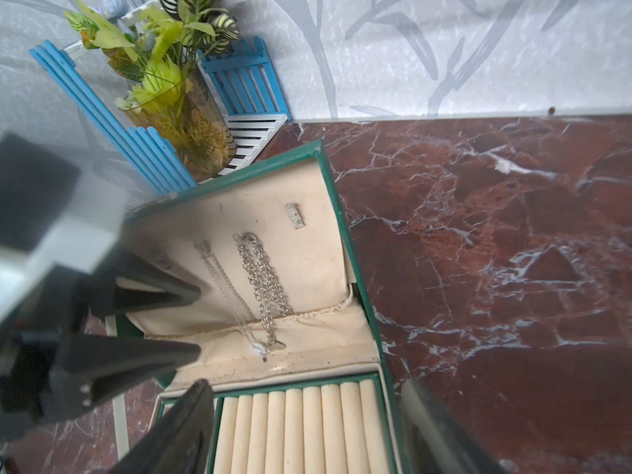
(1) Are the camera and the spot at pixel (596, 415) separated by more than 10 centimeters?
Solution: yes
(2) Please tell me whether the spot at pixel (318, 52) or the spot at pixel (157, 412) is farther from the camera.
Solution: spot at pixel (318, 52)
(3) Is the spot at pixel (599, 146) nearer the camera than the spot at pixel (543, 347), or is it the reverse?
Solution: spot at pixel (543, 347)
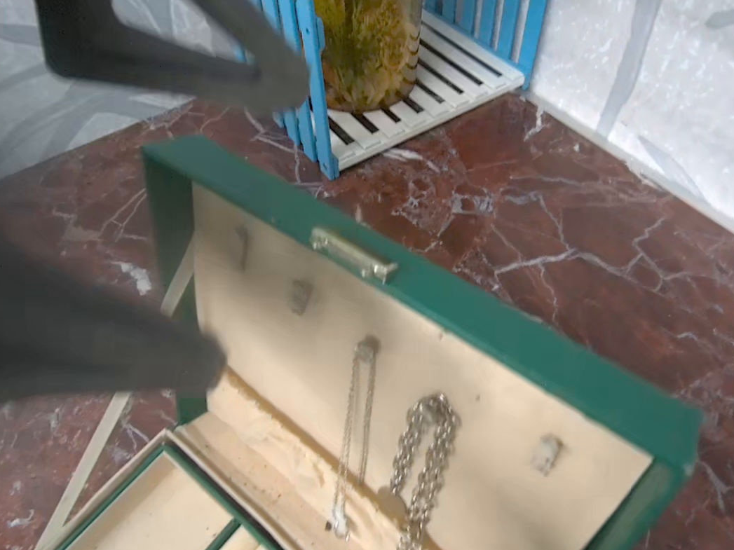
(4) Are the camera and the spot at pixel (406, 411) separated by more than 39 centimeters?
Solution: no
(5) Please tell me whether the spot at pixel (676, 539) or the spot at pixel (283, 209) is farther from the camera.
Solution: spot at pixel (676, 539)
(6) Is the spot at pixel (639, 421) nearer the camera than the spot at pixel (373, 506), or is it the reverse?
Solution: spot at pixel (639, 421)
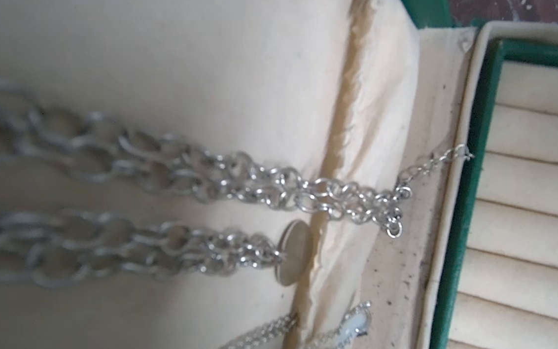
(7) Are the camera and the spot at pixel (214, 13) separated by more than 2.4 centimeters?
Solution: yes
